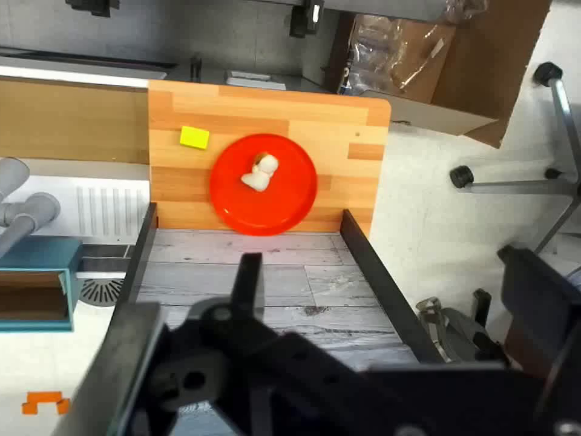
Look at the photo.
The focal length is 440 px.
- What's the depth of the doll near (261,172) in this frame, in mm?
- That's 727 millimeters.
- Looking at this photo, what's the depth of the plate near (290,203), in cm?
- Estimated at 78.3 centimeters.
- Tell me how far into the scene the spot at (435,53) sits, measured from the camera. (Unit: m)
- I'd estimate 1.236 meters.
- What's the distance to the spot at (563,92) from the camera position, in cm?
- 123.8 centimeters, roughly.
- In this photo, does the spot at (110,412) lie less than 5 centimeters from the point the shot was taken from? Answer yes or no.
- No.
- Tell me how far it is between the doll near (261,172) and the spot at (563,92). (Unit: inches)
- Looks like 39.9 inches.
